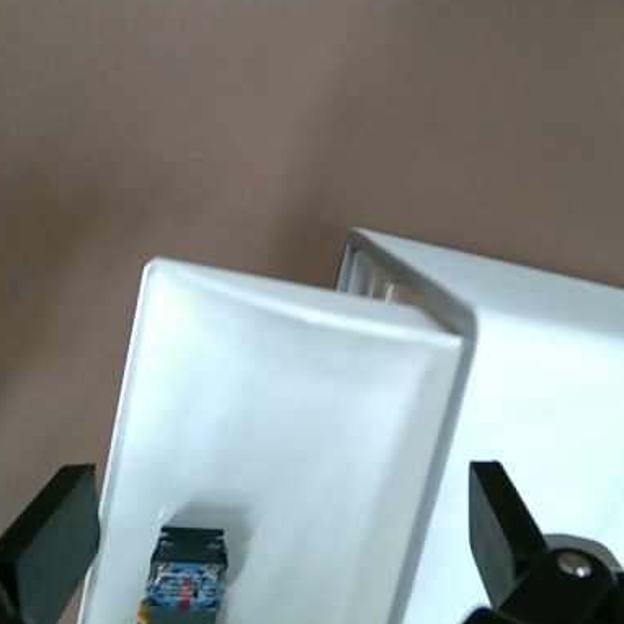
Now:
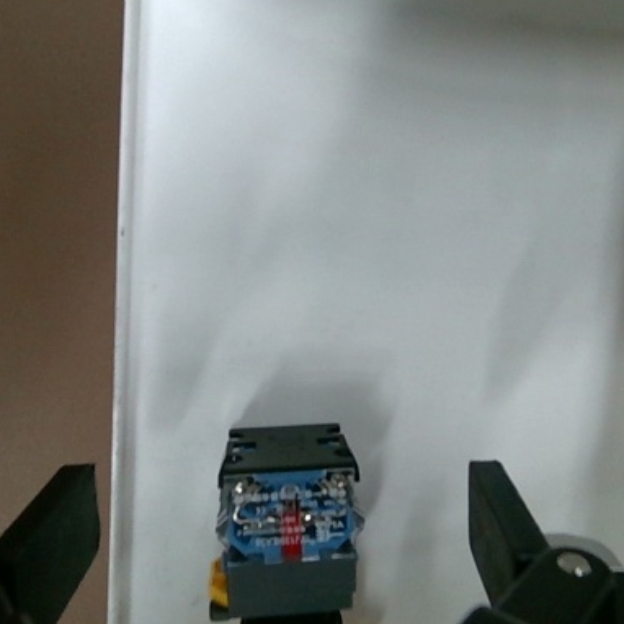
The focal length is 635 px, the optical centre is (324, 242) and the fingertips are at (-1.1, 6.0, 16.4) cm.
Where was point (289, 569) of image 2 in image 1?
[181, 614]
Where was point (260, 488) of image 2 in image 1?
[172, 569]
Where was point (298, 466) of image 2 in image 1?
[193, 560]
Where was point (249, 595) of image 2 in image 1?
out of view
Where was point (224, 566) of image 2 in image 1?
[147, 605]
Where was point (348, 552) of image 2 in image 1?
[214, 607]
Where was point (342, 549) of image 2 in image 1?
[211, 605]
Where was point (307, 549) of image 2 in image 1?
[192, 604]
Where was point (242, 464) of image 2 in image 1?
[165, 554]
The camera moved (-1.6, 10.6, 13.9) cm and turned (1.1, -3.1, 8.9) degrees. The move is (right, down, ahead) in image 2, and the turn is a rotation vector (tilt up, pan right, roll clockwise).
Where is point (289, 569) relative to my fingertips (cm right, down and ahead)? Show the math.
In image 1: (181, 614)
Lens distortion: small
With the camera's turn undone = (181, 614) rotated by (-1.1, 3.1, -8.9) degrees = (275, 643)
Shift in y = 643 - 569 = 74 px
Pixels from centre = 643 - 242 = 401 px
Depth = (focal length · move down - pixels from centre · move ahead) / shift = (635 · 10.6 - 401 · 13.9) / 74 = (6731 - 5573.9) / 74 = 1157.1 / 74 = 15.6 cm
Right of the camera = (x - centre x) · depth / focal length = (289 - 324) · 15.6 / 635 = -0.9 cm
Down from the camera = (y - centre y) · depth / focal length = (569 - 242) · 15.6 / 635 = 8.0 cm
From the fingertips = (right, down, depth) - fingertips = (-0.9, 8.0, 15.6) - (-1.1, 6.0, 16.4) = (0.2, 2.0, -0.8) cm
Between the fingers? no
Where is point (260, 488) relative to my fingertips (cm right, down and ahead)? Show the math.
In image 1: (172, 569)
Lens distortion: small
With the camera's turn undone = (172, 569) rotated by (-1.1, 3.1, -8.9) degrees = (260, 598)
Shift in y = 598 - 488 = 110 px
Pixels from centre = 598 - 242 = 356 px
Depth = (focal length · move down - pixels from centre · move ahead) / shift = (635 · 10.6 - 356 · 13.9) / 110 = (6731 - 4948.4) / 110 = 1782.6 / 110 = 16.2 cm
Right of the camera = (x - centre x) · depth / focal length = (260 - 324) · 16.2 / 635 = -1.6 cm
Down from the camera = (y - centre y) · depth / focal length = (488 - 242) · 16.2 / 635 = 6.3 cm
From the fingertips = (right, down, depth) - fingertips = (-1.6, 6.3, 16.2) - (-1.1, 6.0, 16.4) = (-0.5, 0.3, -0.2) cm
Between the fingers? yes
